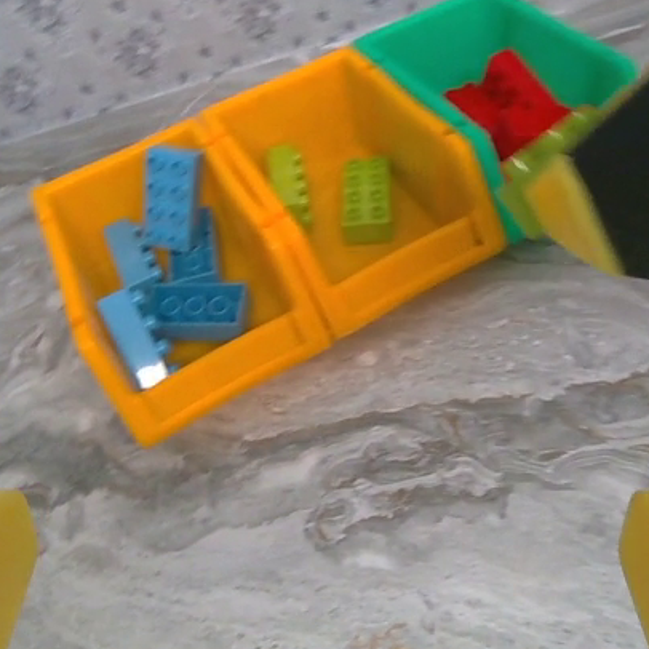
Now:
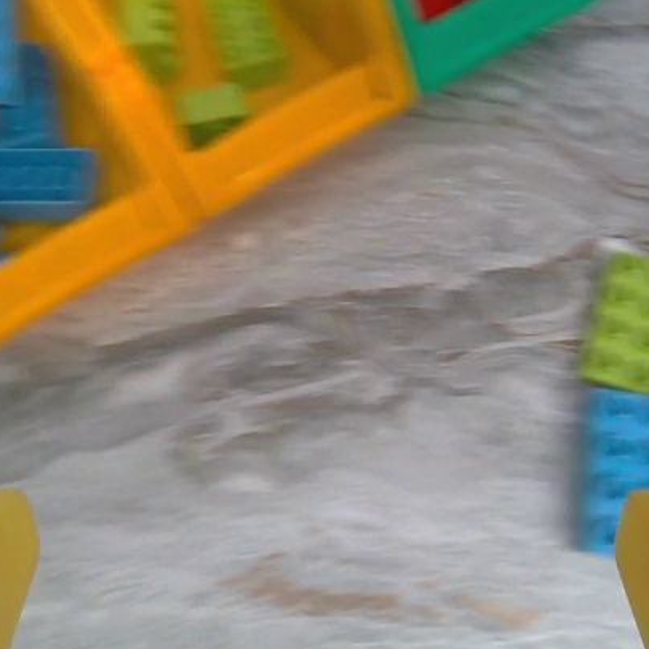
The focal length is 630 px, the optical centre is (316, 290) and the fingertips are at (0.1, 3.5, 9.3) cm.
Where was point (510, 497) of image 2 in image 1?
[609, 582]
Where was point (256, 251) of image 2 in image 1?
[376, 367]
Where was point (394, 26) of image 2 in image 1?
[485, 190]
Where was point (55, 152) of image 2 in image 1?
[219, 286]
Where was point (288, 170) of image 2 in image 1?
[404, 300]
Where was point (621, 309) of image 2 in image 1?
out of view
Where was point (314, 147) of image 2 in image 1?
[425, 282]
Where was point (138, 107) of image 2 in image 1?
[292, 249]
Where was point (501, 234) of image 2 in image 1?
[585, 354]
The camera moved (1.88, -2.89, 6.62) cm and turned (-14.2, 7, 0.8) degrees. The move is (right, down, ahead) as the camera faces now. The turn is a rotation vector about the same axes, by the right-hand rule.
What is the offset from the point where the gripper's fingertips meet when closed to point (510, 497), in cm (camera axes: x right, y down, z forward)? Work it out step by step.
In image 1: (609, 582)
Lens distortion: small
Without the rotation = (609, 582) rotated by (14.2, -7, -0.8) degrees = (505, 397)
Parallax in y = 397 - 497 = -100 px
Pixels from centre = 397 - 290 = 107 px
Depth = (focal length · move down - pixels from centre · move ahead) / parallax = (630 · (-2.89) - 107 · 6.62) / (-100) = (-1820.7 - 708.34) / (-100) = -2529.04 / (-100) = 25.3 cm
Right of the camera = (x - centre x) · depth / focal length = (510 - 316) · 25.3 / 630 = 7.8 cm
Down from the camera = (y - centre y) · depth / focal length = (497 - 290) · 25.3 / 630 = 8.3 cm
From the fingertips = (right, down, depth) - fingertips = (7.8, 8.3, 25.3) - (0.1, 3.5, 9.3) = (7.7, 4.8, 16.0) cm
Would closing now pinch that exact spot? no
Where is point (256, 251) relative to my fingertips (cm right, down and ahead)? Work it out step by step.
In image 1: (376, 367)
Lens distortion: small
Without the rotation = (376, 367) rotated by (14.2, -7, -0.8) degrees = (298, 210)
Parallax in x = 298 - 256 = 42 px
Pixels from centre = 298 - 316 = -18 px
Depth = (focal length · move right - pixels from centre · move ahead) / parallax = (630 · 1.88 - (-18) · 6.62) / 42 = (1184.4 - (-119.16)) / 42 = 1303.56 / 42 = 31.0 cm
Right of the camera = (x - centre x) · depth / focal length = (256 - 316) · 31.0 / 630 = -3.0 cm
Down from the camera = (y - centre y) · depth / focal length = (251 - 290) · 31.0 / 630 = -1.9 cm
From the fingertips = (right, down, depth) - fingertips = (-3.0, -1.9, 31.0) - (0.1, 3.5, 9.3) = (-3.1, -5.4, 21.7) cm
Would closing now pinch that exact spot? no
